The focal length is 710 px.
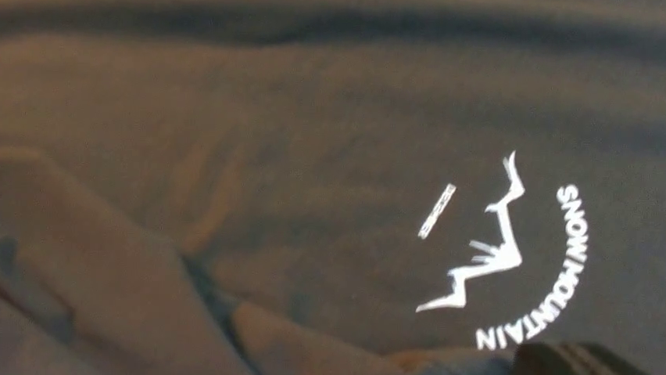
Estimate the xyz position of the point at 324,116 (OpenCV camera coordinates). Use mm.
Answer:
(-5, -36, 357)

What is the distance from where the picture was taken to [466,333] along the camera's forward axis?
330 millimetres

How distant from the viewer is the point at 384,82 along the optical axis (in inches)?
14.27

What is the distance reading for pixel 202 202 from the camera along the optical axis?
0.34m

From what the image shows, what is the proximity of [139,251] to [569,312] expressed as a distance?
204 millimetres

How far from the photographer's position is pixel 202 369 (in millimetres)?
312

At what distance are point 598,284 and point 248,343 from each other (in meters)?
0.17

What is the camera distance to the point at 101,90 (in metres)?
0.36

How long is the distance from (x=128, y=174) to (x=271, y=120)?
75mm

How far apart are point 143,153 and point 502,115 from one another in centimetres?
18.0

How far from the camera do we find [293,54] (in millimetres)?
365

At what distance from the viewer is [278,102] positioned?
358mm

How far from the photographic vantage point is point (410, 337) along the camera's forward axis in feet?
1.08

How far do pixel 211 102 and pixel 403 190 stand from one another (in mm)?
106

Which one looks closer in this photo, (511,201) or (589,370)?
(589,370)

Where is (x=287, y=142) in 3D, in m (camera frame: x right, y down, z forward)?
(-0.023, -0.023, 0.352)

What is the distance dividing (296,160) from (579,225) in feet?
0.46

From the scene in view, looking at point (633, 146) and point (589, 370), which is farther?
point (633, 146)

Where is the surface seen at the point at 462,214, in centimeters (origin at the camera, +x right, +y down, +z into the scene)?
(6.2, 1.3, 34.5)

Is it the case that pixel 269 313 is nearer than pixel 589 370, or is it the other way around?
pixel 589 370

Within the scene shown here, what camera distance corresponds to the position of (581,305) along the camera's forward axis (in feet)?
1.10
